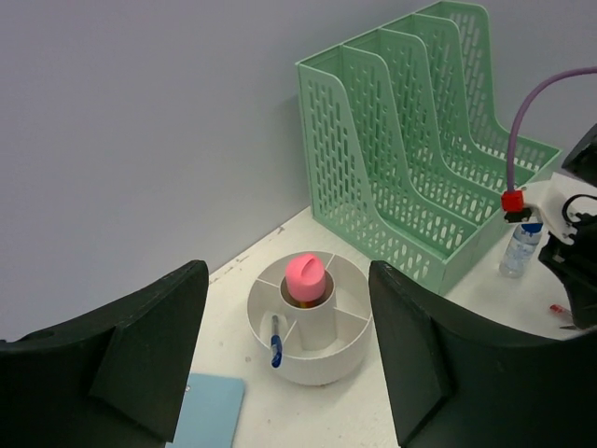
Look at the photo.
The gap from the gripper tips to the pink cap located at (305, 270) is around 0.223 meters.
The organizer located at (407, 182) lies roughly 0.427 meters from the fingertips.
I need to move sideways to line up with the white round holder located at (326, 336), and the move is 0.036 meters to the right.
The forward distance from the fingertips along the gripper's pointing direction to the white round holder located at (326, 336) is 0.091 meters.
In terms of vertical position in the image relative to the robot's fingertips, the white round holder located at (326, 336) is further down.
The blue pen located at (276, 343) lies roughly 0.237 meters from the fingertips.
